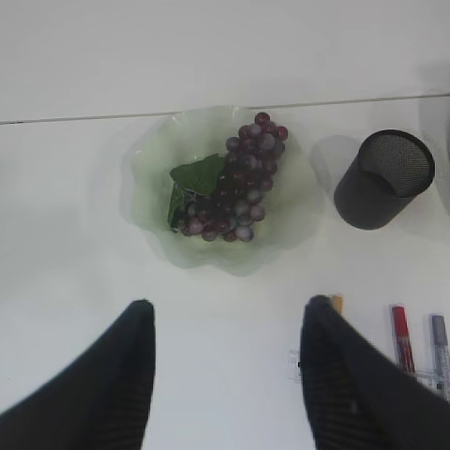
Operator: Are my fingertips within 300 mm of the plate seen at (x=145, y=178)? (yes/no)
Robot: No.
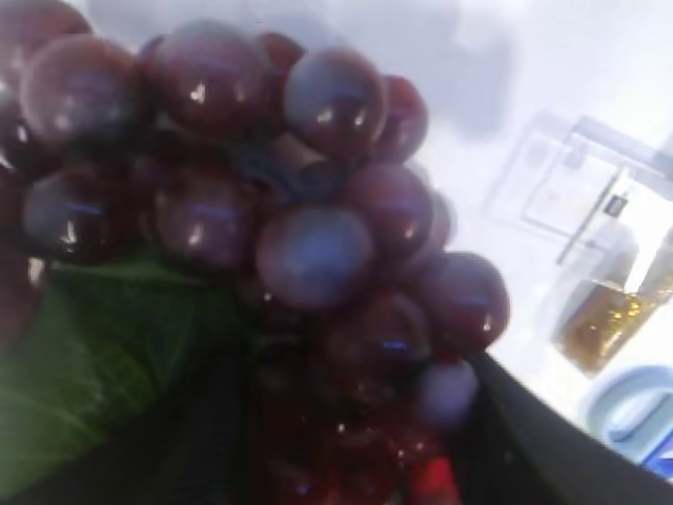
Operator: Are my fingertips within 200 mm of the blue scissors handle seen at (x=636, y=409)? (yes/no)
Robot: Yes.
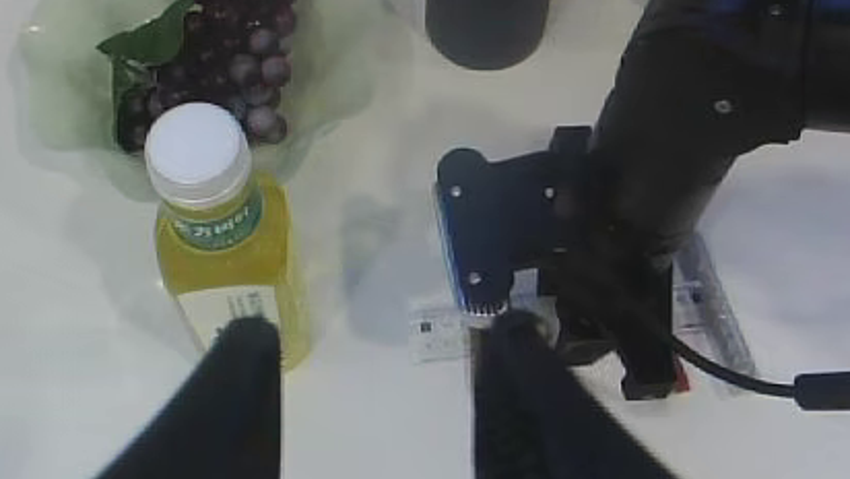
Operator: Are my fingertips within 100 mm of the bottle seen at (x=217, y=246)? (yes/no)
Robot: No.
